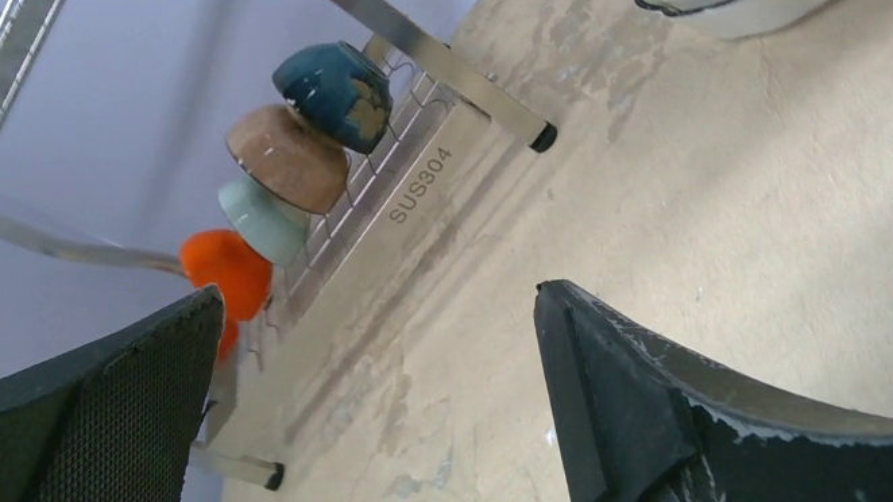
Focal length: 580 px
Do you know how wide the tan bowl @ (289, 155) is?
Answer: Around 70 millimeters
Could you tell me how long the tan bowl @ (289, 155) is in the real world?
Answer: Around 120 millimeters
How far do you reckon the tan bowl @ (289, 155) is from the blue-patterned bowl @ (332, 84)?
Answer: Around 76 millimeters
What gripper opening do I need for the blue-patterned bowl @ (332, 84)?
Answer: Around 109 millimeters
